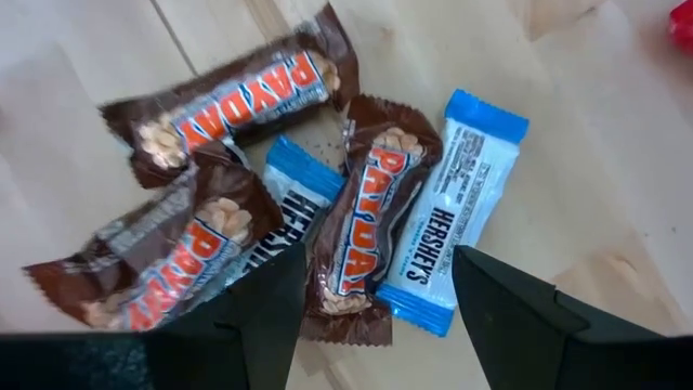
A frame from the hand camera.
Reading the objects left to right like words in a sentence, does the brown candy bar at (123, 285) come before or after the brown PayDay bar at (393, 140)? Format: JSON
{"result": "before"}
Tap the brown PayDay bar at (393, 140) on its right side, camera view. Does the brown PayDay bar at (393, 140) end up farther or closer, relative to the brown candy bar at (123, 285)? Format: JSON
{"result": "closer"}
